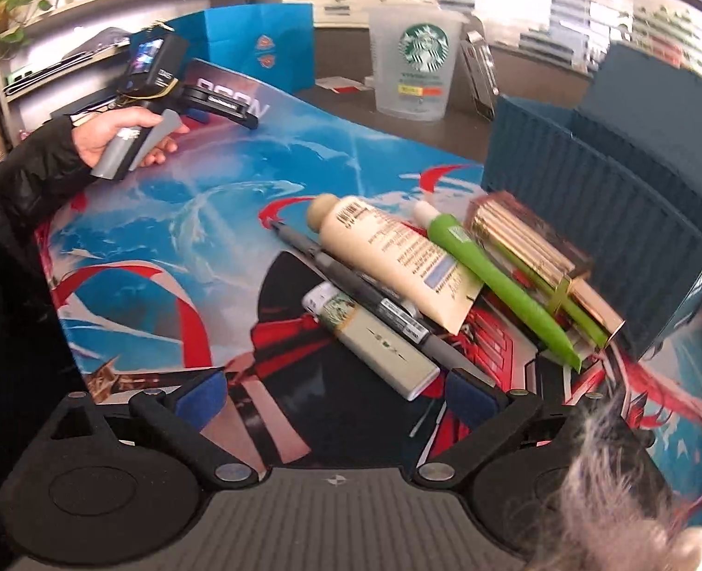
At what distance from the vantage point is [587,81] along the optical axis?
1.218ft

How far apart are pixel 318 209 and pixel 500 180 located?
176mm

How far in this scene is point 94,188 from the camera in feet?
1.06

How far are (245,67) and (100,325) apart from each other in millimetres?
496

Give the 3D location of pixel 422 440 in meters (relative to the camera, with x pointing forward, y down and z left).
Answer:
(0.139, 0.068, -0.033)

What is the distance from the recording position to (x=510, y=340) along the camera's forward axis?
0.589 ft

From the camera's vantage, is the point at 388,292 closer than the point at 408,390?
No

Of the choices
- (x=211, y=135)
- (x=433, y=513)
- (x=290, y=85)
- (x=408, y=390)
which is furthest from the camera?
(x=290, y=85)

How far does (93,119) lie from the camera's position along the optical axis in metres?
0.28

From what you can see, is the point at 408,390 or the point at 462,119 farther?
the point at 462,119

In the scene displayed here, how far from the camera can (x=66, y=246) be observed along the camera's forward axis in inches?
9.54

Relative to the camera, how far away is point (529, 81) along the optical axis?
1.460 ft

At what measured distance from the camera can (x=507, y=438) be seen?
0.215 ft

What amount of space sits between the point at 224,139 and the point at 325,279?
12.08 inches

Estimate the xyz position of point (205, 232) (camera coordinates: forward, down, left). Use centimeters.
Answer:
(25.0, -4.2, 11.3)

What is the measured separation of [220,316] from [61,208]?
311 millimetres

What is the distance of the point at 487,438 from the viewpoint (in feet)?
0.22

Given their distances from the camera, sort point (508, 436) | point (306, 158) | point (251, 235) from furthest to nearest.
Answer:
point (306, 158) → point (251, 235) → point (508, 436)

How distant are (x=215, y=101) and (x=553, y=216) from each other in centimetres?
37.4

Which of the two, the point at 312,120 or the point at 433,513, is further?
the point at 312,120

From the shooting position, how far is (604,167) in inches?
6.45

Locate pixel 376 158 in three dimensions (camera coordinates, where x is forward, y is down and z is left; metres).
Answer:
(0.350, -0.135, -0.029)

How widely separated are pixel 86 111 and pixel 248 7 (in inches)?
23.18
